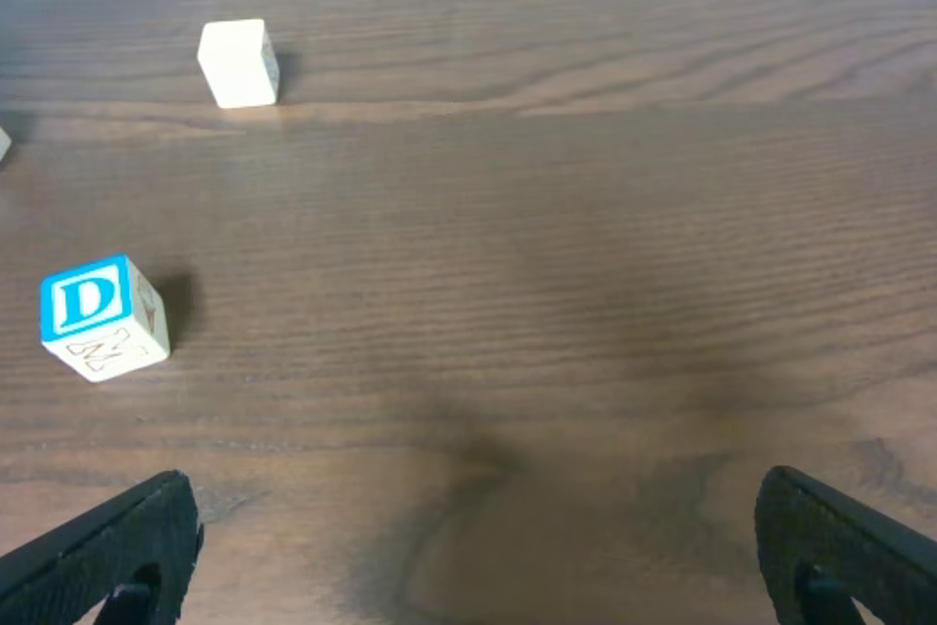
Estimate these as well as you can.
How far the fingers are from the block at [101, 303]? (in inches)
6.5 in
